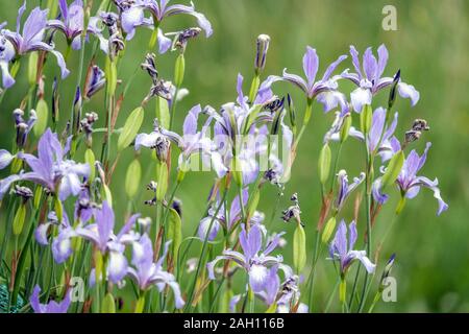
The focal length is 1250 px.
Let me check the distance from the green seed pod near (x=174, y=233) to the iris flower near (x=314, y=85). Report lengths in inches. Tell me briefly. I'd say 6.4 inches.
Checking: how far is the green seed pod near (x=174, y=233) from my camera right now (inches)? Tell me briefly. I'd say 37.9 inches.
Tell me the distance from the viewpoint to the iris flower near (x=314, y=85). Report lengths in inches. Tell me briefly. About 39.2 inches from the camera.
